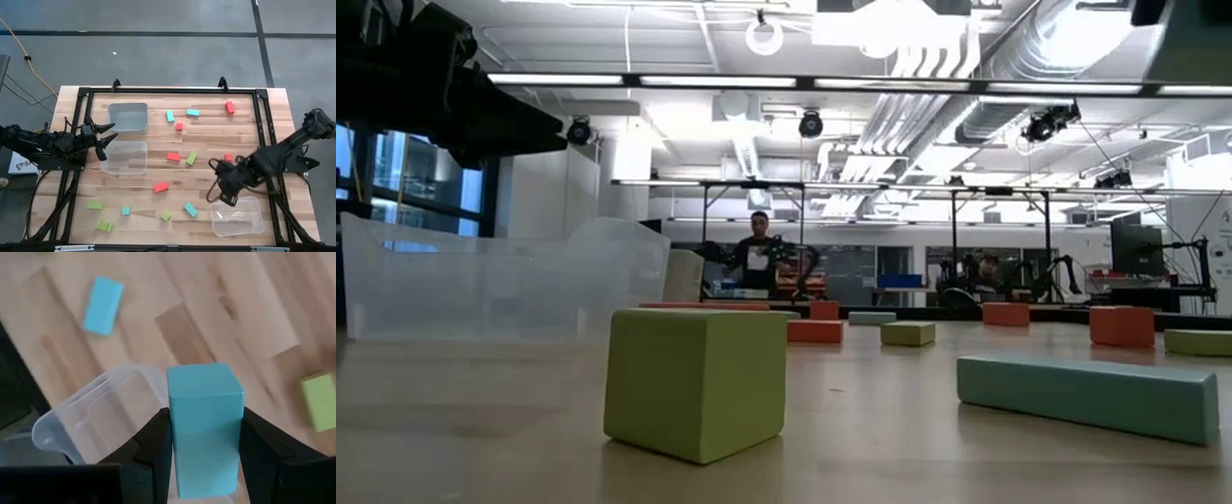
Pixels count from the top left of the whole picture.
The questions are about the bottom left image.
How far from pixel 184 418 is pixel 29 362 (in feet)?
0.971

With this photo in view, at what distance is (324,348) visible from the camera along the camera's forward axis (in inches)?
9.36

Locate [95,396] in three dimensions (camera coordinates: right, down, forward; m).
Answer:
(-0.095, 0.024, 0.304)

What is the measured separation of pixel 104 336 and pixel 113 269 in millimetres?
78

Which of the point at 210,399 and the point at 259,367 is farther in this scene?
the point at 259,367

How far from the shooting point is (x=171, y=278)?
25.7 centimetres

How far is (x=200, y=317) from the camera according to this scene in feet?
0.847

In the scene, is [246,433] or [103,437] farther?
[103,437]

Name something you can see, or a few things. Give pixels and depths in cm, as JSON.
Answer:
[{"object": "teal block", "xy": [204, 426], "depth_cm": 9.0}]

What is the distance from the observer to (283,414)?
0.260 metres

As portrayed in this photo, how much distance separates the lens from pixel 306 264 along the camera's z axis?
227 mm

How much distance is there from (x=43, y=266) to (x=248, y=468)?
322 millimetres

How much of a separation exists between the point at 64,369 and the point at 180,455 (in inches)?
10.09

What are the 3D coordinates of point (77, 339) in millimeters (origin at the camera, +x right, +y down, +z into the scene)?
(-114, -48, 294)

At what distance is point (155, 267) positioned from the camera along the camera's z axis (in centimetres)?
25.8

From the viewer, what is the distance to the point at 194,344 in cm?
26.5

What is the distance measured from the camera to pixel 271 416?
26.3 centimetres

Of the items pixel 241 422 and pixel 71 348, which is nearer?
pixel 241 422
